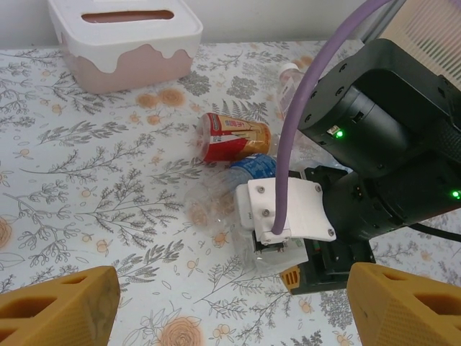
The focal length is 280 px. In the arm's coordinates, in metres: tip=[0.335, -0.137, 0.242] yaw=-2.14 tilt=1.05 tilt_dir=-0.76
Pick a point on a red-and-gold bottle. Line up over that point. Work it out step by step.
Red-and-gold bottle: at (232, 138)
Spot straight below the gripper: (161, 331)
Gap right in the image ~ 0.059 m
Gap up in the image ~ 0.220 m
Image right, in the arm's axes = (cos(yaw), sin(yaw)) = (cos(-2.14), sin(-2.14)) = (-0.539, -0.842)
Image up, in the arm's axes = (-sin(yaw), cos(yaw)) = (0.842, -0.539)
Move = gap right * image right + gap up * image up = 0.059 * (-0.539, -0.842) + 0.220 * (0.842, -0.539) = (0.153, -0.168) m
Goal = tip + move = (0.335, -0.137) + (0.153, -0.168) = (0.488, -0.305) m
Length of the move = sqrt(0.153**2 + (-0.168)**2) = 0.227 m
Lined up before moving (within 0.02 m)? 0.227 >= 0.02, so no
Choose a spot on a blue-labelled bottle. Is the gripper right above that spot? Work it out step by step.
Blue-labelled bottle: at (256, 166)
Spot straight below the gripper: (161, 331)
Gap right in the image ~ 0.089 m
Gap up in the image ~ 0.179 m
Image right, in the arm's axes = (cos(yaw), sin(yaw)) = (cos(-2.14), sin(-2.14)) = (-0.539, -0.842)
Image up, in the arm's axes = (-sin(yaw), cos(yaw)) = (0.842, -0.539)
Move = gap right * image right + gap up * image up = 0.089 * (-0.539, -0.842) + 0.179 * (0.842, -0.539) = (0.103, -0.171) m
Goal = tip + move = (0.335, -0.137) + (0.103, -0.171) = (0.438, -0.308) m
Length of the move = sqrt(0.103**2 + (-0.171)**2) = 0.200 m
Lined up (within 0.02 m)? 0.200 >= 0.02, so no
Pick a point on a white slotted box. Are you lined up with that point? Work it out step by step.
White slotted box: at (123, 43)
Spot straight below the gripper: (161, 331)
Gap right in the image ~ -0.096 m
Gap up in the image ~ 0.314 m
Image right, in the arm's axes = (cos(yaw), sin(yaw)) = (cos(-2.14), sin(-2.14)) = (-0.539, -0.842)
Image up, in the arm's axes = (-sin(yaw), cos(yaw)) = (0.842, -0.539)
Move = gap right * image right + gap up * image up = -0.096 * (-0.539, -0.842) + 0.314 * (0.842, -0.539) = (0.316, -0.088) m
Goal = tip + move = (0.335, -0.137) + (0.316, -0.088) = (0.651, -0.225) m
Length of the move = sqrt(0.316**2 + (-0.088)**2) = 0.328 m
Lined up (within 0.02 m)? 0.328 >= 0.02, so no
